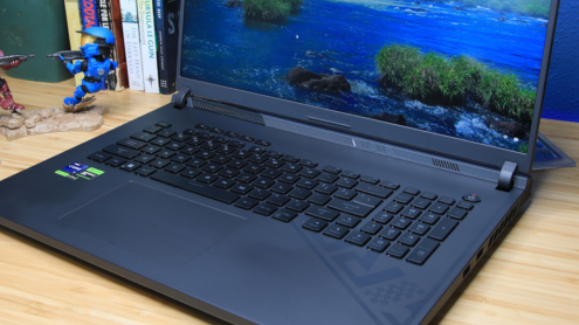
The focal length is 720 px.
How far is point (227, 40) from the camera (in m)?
0.705
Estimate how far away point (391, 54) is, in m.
0.621
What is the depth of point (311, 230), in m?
0.520
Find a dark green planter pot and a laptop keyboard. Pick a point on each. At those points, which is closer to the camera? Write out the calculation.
Dark green planter pot: at (28, 29), depth ≈ 83.5 cm
Laptop keyboard: at (291, 188), depth ≈ 57.6 cm
Compare the depths: 57.6 < 83.5
Answer: laptop keyboard
